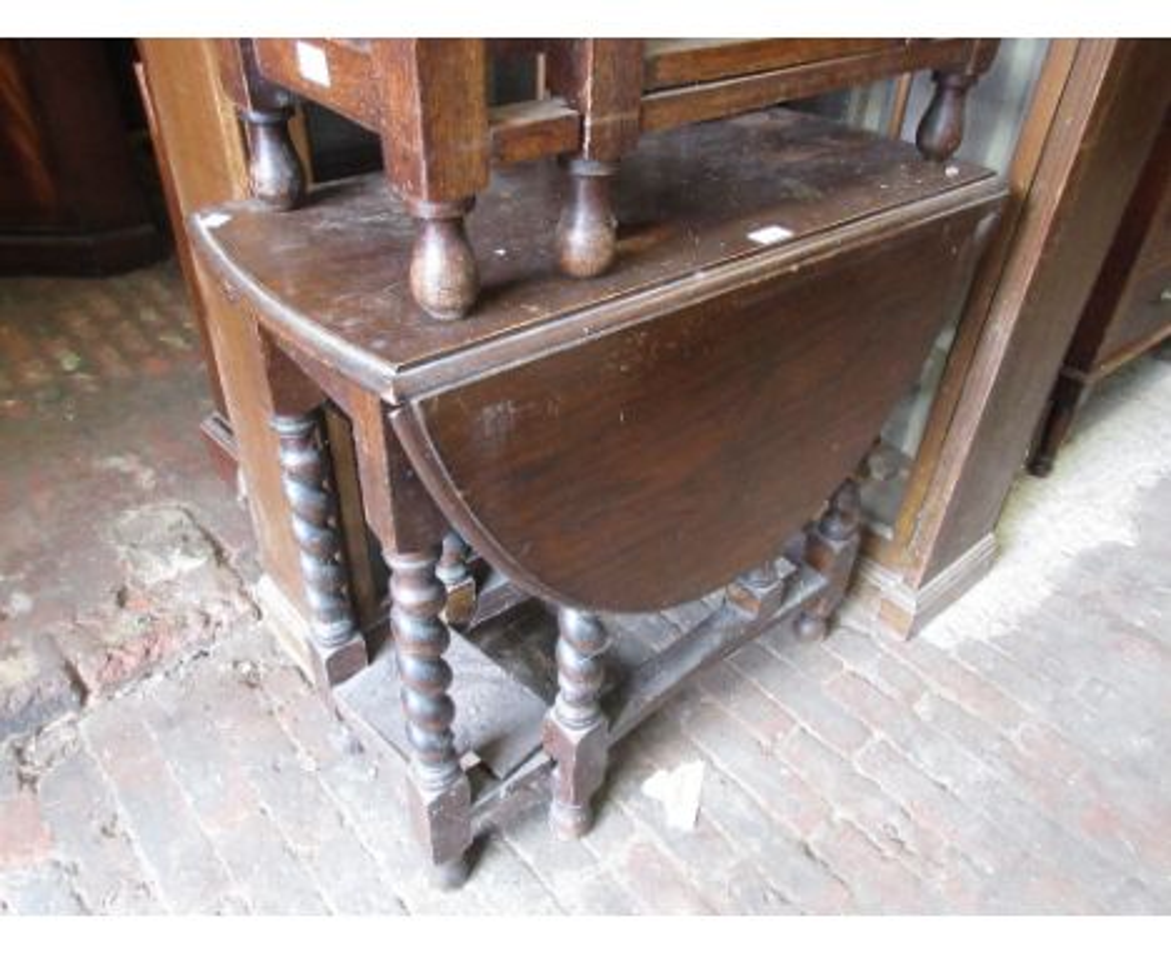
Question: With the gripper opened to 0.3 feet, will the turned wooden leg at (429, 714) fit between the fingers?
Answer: yes

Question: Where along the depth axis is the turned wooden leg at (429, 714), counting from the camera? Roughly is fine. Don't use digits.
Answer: six feet

